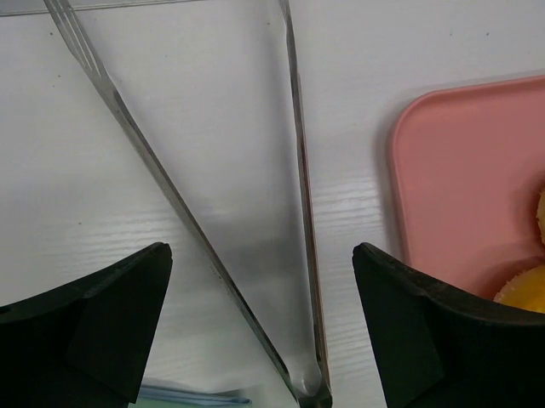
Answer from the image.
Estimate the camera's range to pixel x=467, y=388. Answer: It's roughly 0.07 metres from the lens.
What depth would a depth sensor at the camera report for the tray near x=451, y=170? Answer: Around 0.20 metres.
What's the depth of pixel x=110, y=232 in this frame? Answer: The camera is 0.19 metres from pixel x=110, y=232.
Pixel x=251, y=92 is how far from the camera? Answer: I'd estimate 0.20 metres.
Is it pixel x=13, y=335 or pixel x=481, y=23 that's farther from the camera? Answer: Pixel x=481, y=23, I'd say.
